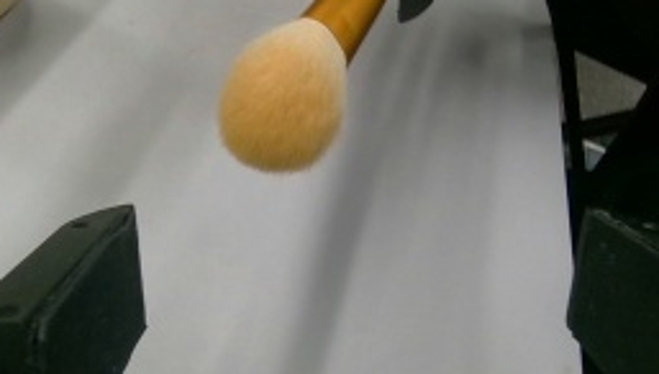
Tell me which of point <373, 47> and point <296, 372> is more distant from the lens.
point <373, 47>

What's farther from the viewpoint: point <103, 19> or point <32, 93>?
point <103, 19>

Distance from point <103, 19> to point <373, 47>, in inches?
approx. 5.5 inches

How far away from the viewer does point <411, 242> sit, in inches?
approx. 9.5 inches

